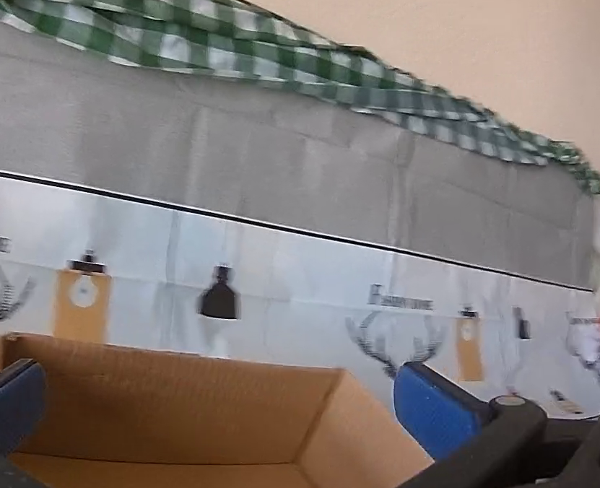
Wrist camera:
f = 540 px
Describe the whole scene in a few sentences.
A brown cardboard box stands open in front of a hanging covering with a grey upper part and a white lower part printed with lamps and antlers. Green and white checked fabric runs along the top, with a plain beige wall above it. Dark gripper fingers with blue pads reach in from the lower left and right.
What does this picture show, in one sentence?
It shows an open cardboard box between the blue-padded fingers of a gripper, with a printed grey and white covering and checked fabric behind it.
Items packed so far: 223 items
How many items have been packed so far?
223 items
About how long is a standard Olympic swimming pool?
A standard Olympic swimming pool is 50 metres long.
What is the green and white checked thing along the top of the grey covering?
Gathered checked fabric
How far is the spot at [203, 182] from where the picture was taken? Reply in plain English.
The spot at [203, 182] has a depth from the camera of 63.0 centimeters.
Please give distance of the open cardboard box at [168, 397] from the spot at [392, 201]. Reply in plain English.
From the open cardboard box at [168, 397] to the spot at [392, 201] it is 51.1 centimeters.
